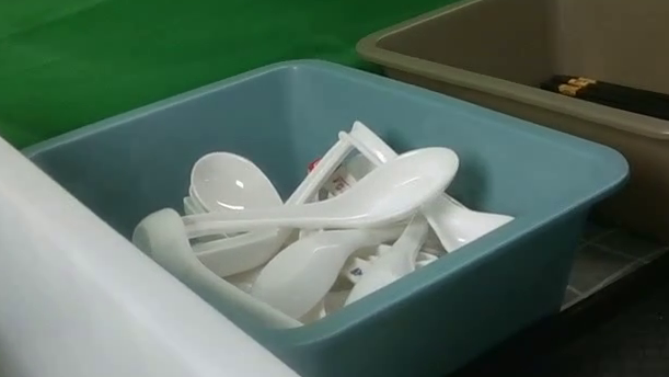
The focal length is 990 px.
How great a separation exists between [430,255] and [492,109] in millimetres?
132

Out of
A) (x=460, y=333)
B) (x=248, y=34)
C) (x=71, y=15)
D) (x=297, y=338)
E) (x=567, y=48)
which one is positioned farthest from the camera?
(x=567, y=48)

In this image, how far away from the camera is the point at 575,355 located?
49.0 cm

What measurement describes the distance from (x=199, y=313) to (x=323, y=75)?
39.4 centimetres

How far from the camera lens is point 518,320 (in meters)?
0.490

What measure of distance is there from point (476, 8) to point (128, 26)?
11.09 inches

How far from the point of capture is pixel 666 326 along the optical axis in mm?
501

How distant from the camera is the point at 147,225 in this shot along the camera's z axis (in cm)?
52.9

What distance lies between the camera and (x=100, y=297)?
1.107ft

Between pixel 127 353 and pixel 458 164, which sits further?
pixel 458 164

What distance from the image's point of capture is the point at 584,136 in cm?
56.8

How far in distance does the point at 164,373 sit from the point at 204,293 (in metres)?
0.198

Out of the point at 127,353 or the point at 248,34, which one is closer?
the point at 127,353

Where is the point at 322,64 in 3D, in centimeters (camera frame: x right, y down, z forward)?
(-0.8, -8.5, 68.9)

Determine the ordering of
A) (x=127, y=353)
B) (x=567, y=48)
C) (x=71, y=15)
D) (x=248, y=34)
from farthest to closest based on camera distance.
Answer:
(x=567, y=48) → (x=248, y=34) → (x=71, y=15) → (x=127, y=353)

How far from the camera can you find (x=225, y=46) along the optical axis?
69.0cm

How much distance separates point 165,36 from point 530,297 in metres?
0.312

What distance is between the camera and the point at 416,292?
0.409 m

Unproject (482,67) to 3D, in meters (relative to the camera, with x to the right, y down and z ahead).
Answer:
(0.119, -0.097, 0.799)

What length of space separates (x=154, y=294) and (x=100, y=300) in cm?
2.9

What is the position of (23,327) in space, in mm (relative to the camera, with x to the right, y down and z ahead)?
(-142, 64, 462)

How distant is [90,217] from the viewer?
381mm

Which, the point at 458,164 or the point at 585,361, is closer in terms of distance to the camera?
the point at 585,361
